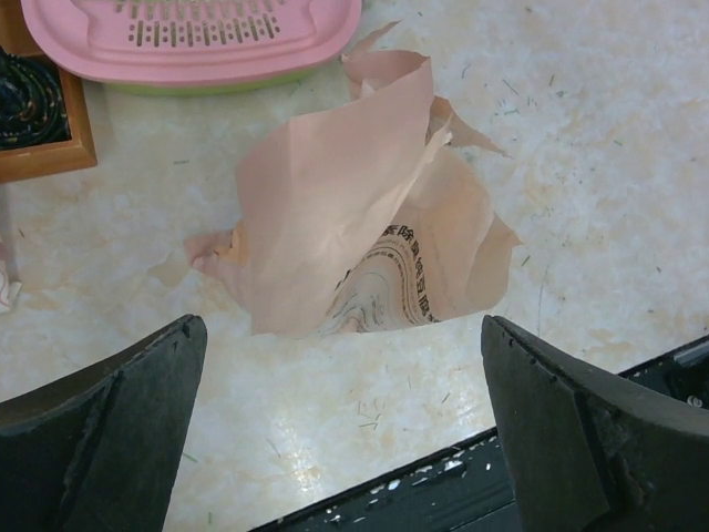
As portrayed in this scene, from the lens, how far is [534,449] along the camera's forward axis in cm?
11.0

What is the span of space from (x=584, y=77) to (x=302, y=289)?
515 mm

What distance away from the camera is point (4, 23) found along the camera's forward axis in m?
0.44

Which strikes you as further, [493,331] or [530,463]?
[493,331]

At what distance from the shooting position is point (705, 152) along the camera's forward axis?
0.57 m

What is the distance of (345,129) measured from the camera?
7.11 inches

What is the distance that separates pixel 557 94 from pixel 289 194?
0.48 m

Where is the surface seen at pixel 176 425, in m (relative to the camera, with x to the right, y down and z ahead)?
(-0.047, 0.042, 0.124)

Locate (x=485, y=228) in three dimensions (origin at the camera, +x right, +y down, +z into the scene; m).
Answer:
(0.064, -0.018, 0.234)

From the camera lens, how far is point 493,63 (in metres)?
0.54

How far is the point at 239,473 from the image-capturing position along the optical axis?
0.42m

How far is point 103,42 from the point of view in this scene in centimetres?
36.6

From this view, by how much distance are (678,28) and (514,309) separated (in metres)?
0.43

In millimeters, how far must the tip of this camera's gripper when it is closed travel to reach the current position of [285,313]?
58

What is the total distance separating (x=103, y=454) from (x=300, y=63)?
0.38m

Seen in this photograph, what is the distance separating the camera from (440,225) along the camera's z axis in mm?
256

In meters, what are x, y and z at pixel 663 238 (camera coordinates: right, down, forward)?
(0.347, -0.031, 0.544)

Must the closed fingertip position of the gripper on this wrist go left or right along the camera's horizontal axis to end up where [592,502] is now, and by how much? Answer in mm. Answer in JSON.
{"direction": "right", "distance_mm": 46}

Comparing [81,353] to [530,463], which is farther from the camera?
[81,353]

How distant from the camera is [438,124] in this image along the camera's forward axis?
0.23 m

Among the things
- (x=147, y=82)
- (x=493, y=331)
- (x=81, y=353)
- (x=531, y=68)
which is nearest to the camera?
(x=493, y=331)

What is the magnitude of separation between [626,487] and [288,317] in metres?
0.15

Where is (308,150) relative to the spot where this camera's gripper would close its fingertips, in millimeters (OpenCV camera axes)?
(-13, -62, 27)

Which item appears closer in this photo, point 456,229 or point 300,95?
point 456,229

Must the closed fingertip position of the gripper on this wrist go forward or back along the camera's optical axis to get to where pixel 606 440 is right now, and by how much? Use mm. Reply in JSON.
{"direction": "back", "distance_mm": 69}

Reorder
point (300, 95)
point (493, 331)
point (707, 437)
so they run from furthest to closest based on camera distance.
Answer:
point (300, 95) > point (493, 331) > point (707, 437)

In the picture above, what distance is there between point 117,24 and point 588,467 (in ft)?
1.42
